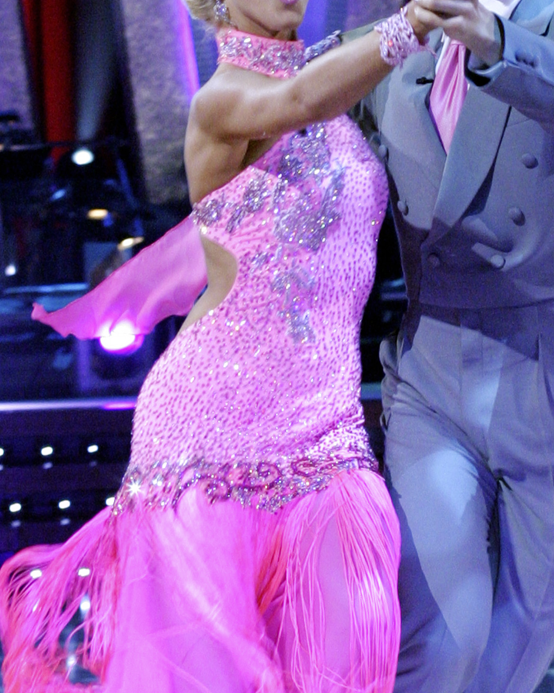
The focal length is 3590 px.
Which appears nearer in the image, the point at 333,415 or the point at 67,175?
the point at 333,415

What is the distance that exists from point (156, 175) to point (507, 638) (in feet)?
39.8

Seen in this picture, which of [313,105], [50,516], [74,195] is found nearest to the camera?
[313,105]

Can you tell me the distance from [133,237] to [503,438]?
35.9 feet

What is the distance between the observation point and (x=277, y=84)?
4.56m

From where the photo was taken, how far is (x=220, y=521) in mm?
4645

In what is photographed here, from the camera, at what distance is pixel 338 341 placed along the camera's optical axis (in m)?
4.80

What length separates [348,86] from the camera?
14.5 ft

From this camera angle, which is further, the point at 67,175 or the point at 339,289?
the point at 67,175

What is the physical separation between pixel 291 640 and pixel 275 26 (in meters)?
0.84

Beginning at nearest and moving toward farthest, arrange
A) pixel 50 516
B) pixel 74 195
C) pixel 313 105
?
pixel 313 105
pixel 50 516
pixel 74 195

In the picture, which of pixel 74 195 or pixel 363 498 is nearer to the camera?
pixel 363 498

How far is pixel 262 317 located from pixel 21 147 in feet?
37.7

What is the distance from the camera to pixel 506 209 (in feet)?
15.6

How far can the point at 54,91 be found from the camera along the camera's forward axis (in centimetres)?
1689

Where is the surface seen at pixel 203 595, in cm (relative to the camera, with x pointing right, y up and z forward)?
(-9, -32, 459)

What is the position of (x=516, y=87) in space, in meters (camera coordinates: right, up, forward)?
(0.28, 0.30, 4.19)

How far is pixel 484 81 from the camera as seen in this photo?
165 inches

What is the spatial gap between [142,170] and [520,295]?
12.1 meters

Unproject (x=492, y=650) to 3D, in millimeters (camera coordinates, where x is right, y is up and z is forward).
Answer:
(287, -404, 4776)

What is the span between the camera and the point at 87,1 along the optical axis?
17.0 metres

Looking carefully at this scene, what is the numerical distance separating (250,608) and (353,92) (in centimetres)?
69

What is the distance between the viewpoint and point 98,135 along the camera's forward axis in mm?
16812
